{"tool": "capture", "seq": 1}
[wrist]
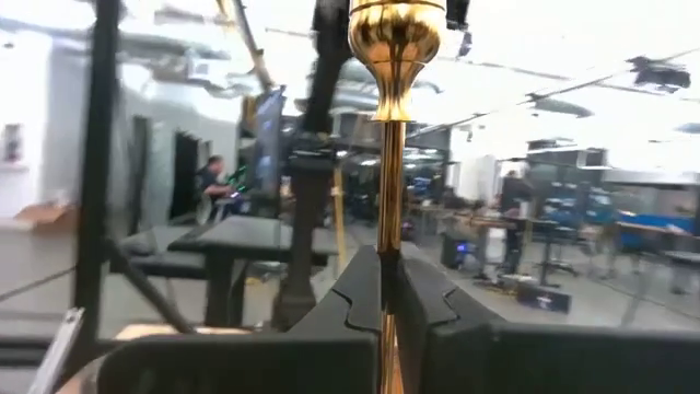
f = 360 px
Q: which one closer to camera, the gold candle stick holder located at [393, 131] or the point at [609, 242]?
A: The gold candle stick holder located at [393, 131], I think.
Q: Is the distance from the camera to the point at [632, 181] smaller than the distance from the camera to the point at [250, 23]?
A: no
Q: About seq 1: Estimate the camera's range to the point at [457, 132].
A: Somewhere near 5.48 metres.
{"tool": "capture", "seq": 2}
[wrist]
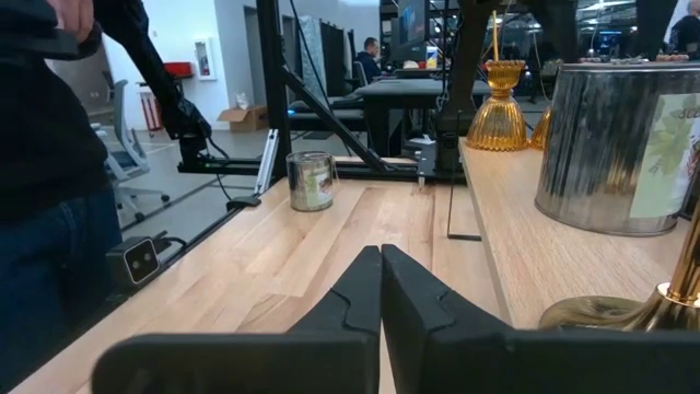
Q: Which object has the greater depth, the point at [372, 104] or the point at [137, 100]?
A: That's the point at [137, 100].
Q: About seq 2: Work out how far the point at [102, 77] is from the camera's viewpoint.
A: Estimated at 5.08 metres.
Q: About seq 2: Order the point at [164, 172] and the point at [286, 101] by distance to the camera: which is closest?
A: The point at [286, 101] is nearer.
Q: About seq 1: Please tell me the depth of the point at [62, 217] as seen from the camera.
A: It's about 4.78 metres away.
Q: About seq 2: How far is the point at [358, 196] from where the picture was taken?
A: 0.68 metres, roughly.
